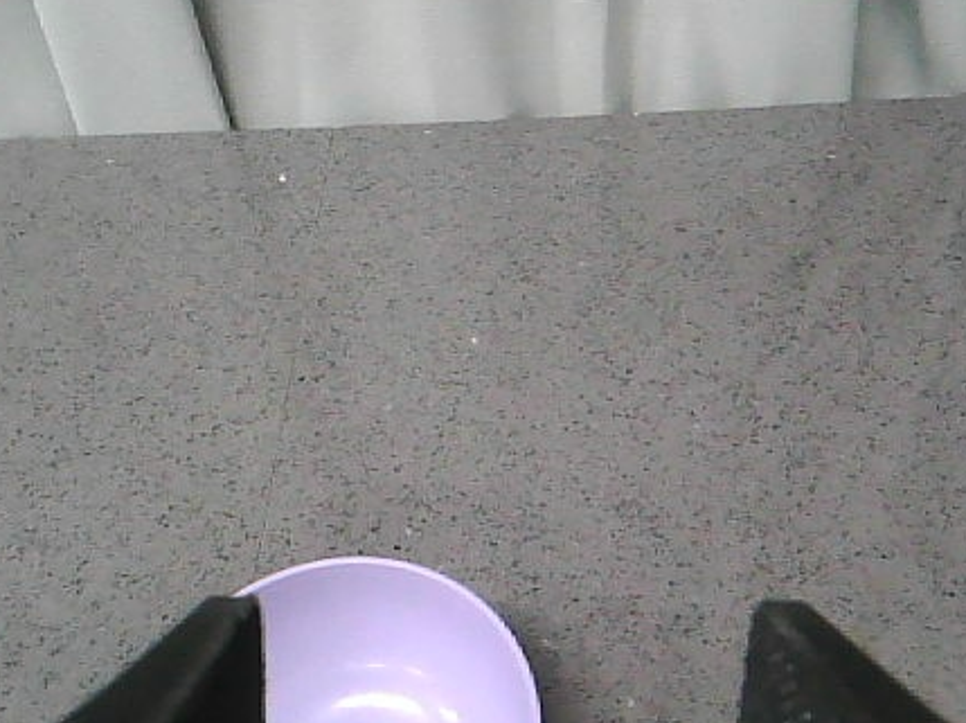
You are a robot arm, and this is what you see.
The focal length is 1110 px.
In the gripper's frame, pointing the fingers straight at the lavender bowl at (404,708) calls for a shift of 0.04 metres left and 0.19 metres down.
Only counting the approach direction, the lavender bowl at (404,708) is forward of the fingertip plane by 0.25 metres.
